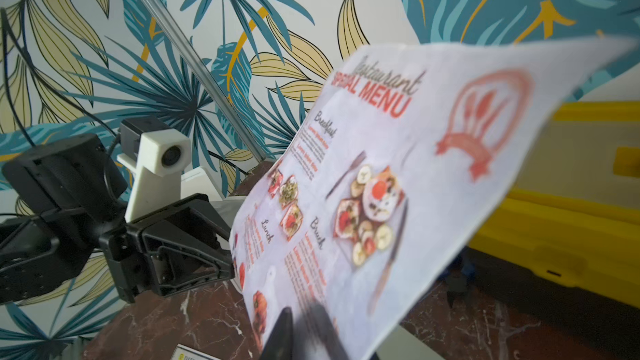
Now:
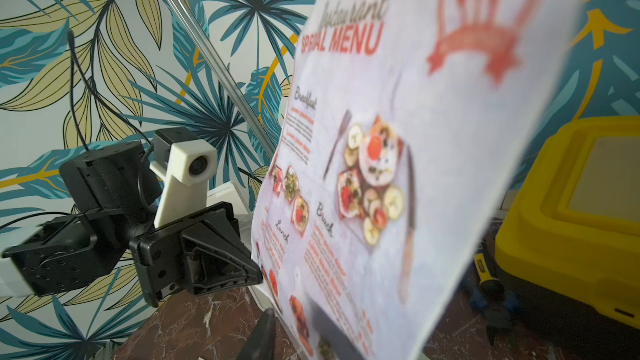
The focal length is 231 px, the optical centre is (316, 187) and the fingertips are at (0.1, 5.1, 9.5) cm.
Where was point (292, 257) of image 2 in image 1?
[271, 256]
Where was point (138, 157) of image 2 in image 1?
[96, 151]
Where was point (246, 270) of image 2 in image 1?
[218, 265]
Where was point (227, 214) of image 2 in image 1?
[203, 205]
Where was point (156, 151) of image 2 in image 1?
[124, 142]
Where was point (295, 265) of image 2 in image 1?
[272, 265]
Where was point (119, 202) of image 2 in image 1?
[79, 201]
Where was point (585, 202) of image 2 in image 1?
[531, 181]
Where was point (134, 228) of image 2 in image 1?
[100, 226]
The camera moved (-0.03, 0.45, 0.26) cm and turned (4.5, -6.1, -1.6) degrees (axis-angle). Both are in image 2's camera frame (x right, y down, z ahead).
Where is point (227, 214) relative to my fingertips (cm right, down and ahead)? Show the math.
Match in image 1: (203, 205)
Lens distortion: small
Without the rotation = (203, 205) rotated by (-4.5, 6.1, 1.6) degrees = (231, 219)
Disparity in y = 219 - 214 = 5 px, too small to triangulate
Estimated depth ≈ 26.2 cm
Right of the camera ≈ -10.1 cm
Down from the camera ≈ 2.9 cm
Offset = (right, down, depth) - fingertips = (-10.1, 2.9, 26.2) - (0.1, 5.1, 9.5) = (-10.2, -2.2, 16.7) cm
Between the fingers? no
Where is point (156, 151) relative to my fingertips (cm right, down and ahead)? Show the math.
Match in image 1: (124, 142)
Lens distortion: small
Without the rotation = (124, 142) rotated by (-4.5, 6.1, 1.6) degrees = (165, 159)
Disparity in x = 165 - 156 = 9 px, too small to triangulate
Estimated depth ≈ 20.3 cm
Right of the camera ≈ -14.0 cm
Down from the camera ≈ -3.0 cm
Offset = (right, down, depth) - fingertips = (-14.0, -3.0, 20.3) - (0.1, 5.1, 9.5) = (-14.1, -8.1, 10.8) cm
Between the fingers? no
